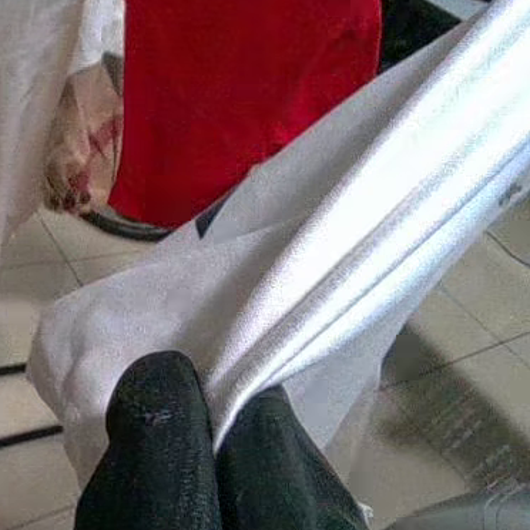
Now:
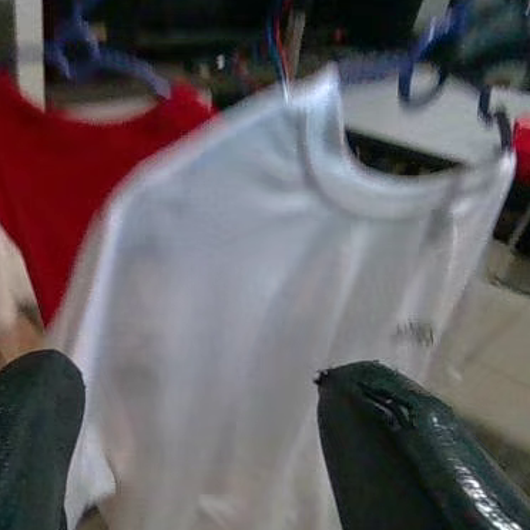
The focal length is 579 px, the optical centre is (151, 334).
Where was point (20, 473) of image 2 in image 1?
on the gripper
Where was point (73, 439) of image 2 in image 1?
on the gripper
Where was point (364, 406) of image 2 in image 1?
on the gripper
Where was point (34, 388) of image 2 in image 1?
on the gripper
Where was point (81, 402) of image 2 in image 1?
on the gripper
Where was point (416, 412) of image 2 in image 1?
on the gripper
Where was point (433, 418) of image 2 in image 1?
on the gripper
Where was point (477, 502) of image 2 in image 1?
on the gripper
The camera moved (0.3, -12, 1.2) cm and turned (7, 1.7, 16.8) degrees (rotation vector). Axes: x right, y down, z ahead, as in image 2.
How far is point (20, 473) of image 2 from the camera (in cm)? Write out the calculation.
In image 1: it moves with the camera, so can't triangulate
Depth by eye ~ 6.8 cm
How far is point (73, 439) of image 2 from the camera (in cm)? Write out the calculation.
In image 1: it moves with the camera, so can't triangulate
Depth by eye ~ 7.8 cm
